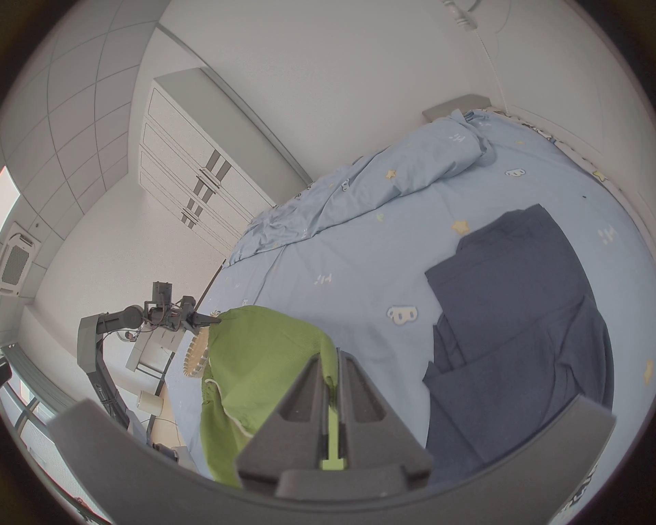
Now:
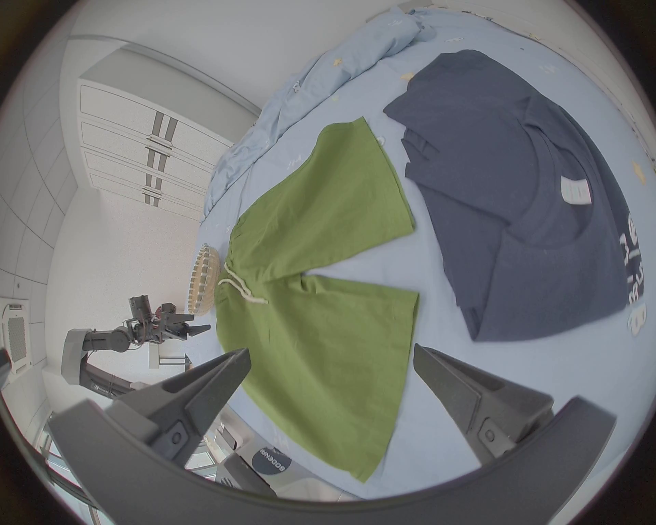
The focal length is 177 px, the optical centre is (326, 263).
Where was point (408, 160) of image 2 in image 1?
[432, 358]
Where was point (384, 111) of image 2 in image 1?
[427, 274]
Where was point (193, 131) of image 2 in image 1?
[243, 181]
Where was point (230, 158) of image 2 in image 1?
[267, 225]
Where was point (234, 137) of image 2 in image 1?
[278, 199]
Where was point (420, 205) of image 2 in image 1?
[424, 415]
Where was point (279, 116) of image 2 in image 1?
[322, 211]
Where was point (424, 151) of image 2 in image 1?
[451, 356]
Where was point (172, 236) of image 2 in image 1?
[195, 259]
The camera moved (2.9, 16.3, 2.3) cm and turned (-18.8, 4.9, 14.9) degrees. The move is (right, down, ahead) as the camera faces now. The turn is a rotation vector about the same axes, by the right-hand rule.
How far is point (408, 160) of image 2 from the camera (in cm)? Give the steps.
Same point in image 1: (432, 358)
Lens distortion: too large to triangulate
Depth by eye ≈ 21.7 cm
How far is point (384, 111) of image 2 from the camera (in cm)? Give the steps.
Same point in image 1: (427, 274)
Lens distortion: too large to triangulate
Depth by eye ≈ 25.2 cm
